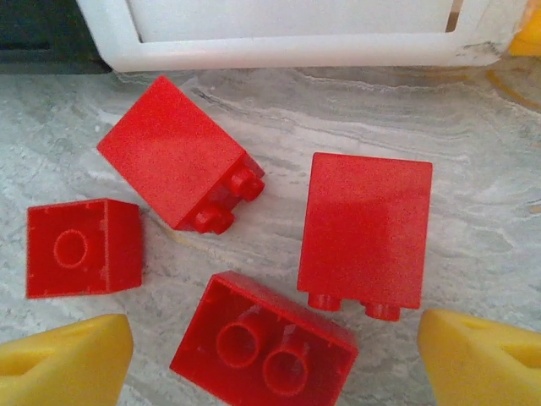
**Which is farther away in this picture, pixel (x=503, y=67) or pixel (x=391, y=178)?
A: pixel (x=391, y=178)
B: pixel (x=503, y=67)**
B: pixel (x=503, y=67)

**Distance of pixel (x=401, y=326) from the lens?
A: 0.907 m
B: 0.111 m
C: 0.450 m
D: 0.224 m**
B: 0.111 m

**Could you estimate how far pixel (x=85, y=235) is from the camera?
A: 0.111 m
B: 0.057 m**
A: 0.111 m

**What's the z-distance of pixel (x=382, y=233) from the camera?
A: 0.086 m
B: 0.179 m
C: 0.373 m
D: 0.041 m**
A: 0.086 m

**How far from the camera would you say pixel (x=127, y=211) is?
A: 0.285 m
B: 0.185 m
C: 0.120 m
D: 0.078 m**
C: 0.120 m

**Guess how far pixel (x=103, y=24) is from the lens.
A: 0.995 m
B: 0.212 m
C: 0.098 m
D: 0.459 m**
C: 0.098 m

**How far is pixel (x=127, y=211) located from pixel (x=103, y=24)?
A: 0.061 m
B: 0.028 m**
A: 0.061 m

